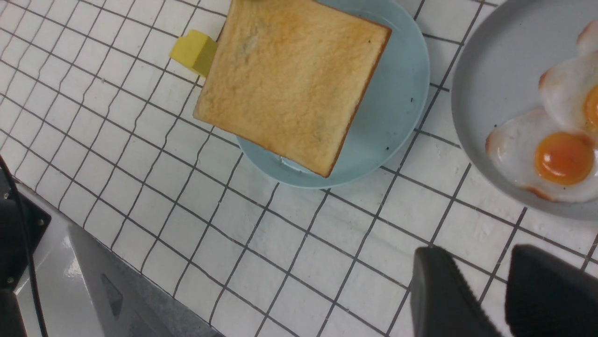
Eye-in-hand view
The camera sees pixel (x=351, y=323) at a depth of 33.9 centimetres.
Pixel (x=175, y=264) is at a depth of 41.5 centimetres.
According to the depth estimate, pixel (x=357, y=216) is 35.6 centimetres from the camera.
